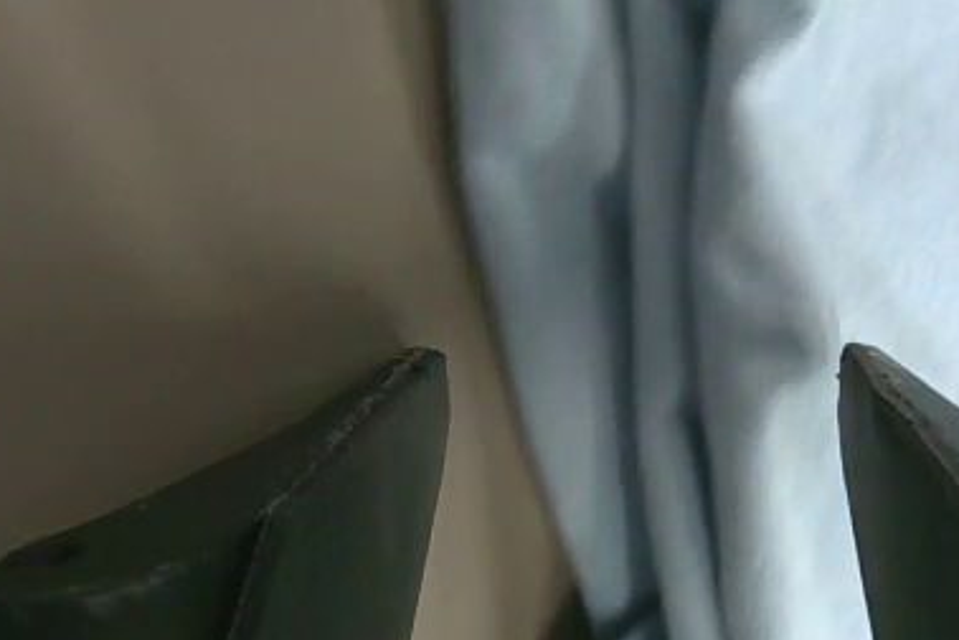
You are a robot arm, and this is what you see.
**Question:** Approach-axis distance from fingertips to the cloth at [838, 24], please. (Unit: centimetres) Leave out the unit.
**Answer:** 5.0

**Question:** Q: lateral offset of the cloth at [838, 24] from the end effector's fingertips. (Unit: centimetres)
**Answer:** right 3.3

